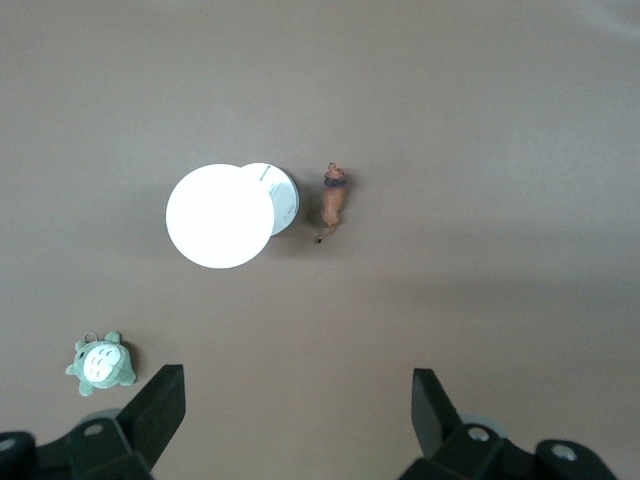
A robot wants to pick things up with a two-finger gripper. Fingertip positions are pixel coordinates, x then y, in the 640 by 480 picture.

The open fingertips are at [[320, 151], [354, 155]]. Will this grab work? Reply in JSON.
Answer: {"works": false, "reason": "misses"}

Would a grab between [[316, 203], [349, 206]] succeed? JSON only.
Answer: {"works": true}

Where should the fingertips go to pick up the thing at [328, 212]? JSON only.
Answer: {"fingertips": [[316, 198], [350, 202]]}

